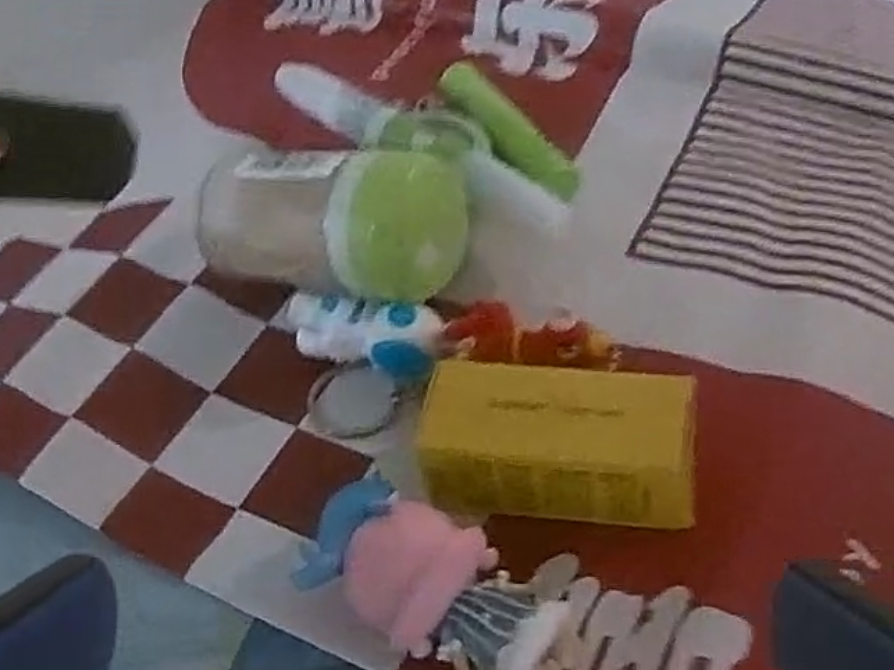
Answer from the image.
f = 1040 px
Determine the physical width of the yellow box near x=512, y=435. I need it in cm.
4.0 cm
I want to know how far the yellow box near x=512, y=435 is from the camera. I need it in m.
0.269 m
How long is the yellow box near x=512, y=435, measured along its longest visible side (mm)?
73 mm
